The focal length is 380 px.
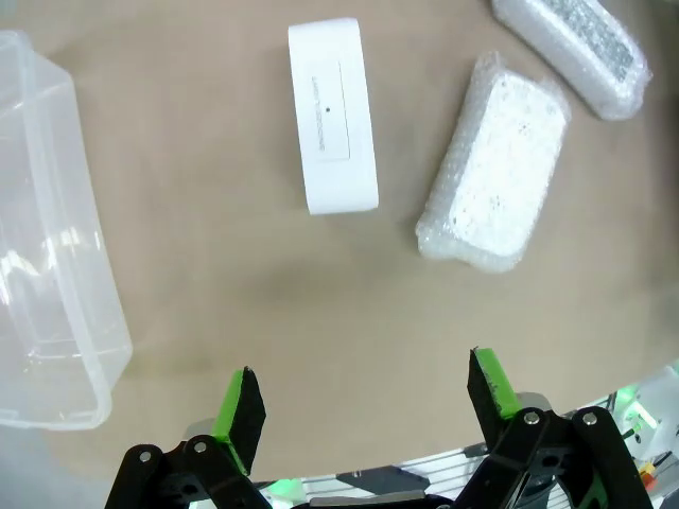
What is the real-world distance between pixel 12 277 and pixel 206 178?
26.2cm

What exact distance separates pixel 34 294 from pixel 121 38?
0.898ft

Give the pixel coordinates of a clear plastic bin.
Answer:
(48, 256)

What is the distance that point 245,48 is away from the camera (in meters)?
0.28

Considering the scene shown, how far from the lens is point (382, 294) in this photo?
33.4cm

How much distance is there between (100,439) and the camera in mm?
361

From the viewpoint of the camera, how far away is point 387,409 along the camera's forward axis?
362mm

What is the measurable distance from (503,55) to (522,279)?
21.0 centimetres

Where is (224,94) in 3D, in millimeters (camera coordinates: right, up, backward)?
(-95, 136, -288)

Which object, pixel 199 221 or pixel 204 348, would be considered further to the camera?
pixel 204 348

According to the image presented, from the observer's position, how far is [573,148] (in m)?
0.31

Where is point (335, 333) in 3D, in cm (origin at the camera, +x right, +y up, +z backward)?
(-0.3, -6.7, -34.1)

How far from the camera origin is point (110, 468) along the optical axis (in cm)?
37.2

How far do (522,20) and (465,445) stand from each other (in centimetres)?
43.2

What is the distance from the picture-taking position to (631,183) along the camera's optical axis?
12.64 inches

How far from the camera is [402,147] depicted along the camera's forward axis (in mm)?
306

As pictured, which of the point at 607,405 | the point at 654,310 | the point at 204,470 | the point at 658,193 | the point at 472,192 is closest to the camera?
the point at 204,470

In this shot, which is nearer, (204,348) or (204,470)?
(204,470)
